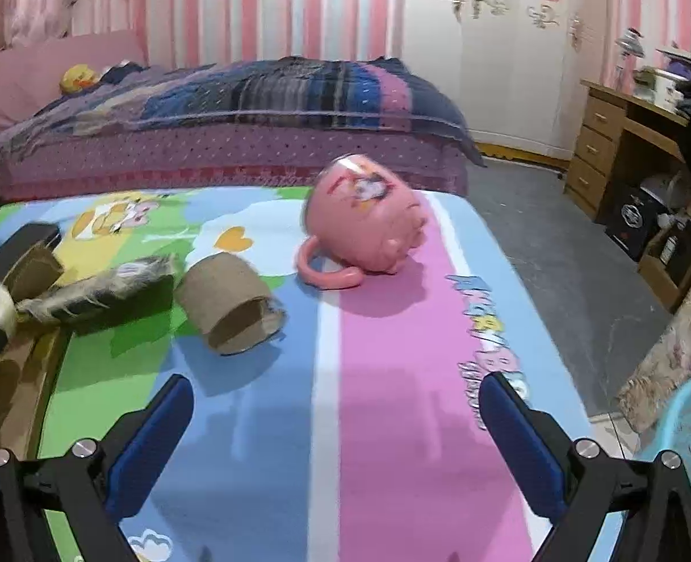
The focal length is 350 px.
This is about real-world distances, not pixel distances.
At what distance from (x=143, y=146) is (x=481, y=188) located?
1.596 metres

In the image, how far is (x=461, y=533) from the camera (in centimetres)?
12.2

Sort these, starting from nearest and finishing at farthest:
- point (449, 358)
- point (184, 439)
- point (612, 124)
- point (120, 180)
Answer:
point (184, 439) < point (449, 358) < point (120, 180) < point (612, 124)

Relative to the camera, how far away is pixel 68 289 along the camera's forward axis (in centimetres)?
16.8

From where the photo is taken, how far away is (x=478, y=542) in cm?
11.7

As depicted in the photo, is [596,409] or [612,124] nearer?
[596,409]

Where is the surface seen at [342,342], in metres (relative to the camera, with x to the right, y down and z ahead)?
(-0.002, 0.038, 0.213)

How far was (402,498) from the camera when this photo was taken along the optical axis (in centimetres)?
13.7

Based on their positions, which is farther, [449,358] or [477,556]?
[449,358]

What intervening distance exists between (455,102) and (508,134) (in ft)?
1.513

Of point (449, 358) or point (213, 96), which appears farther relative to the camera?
point (213, 96)

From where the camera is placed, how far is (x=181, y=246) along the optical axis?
28.2cm

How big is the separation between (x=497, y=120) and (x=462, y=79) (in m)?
0.386

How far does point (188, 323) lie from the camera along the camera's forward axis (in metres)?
0.218

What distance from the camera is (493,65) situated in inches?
73.24

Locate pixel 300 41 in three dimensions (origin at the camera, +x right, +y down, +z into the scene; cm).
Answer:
(-34.6, -192.1, 231.9)

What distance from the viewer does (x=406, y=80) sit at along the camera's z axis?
1033mm

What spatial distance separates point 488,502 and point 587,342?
101.8 centimetres

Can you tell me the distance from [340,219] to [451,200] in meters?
0.191

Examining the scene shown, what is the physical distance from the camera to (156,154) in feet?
3.085

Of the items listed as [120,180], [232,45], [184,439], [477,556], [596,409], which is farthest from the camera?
[232,45]

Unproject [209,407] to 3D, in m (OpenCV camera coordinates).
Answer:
(-0.073, 0.069, 0.171)

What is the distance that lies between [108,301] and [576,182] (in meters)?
2.239
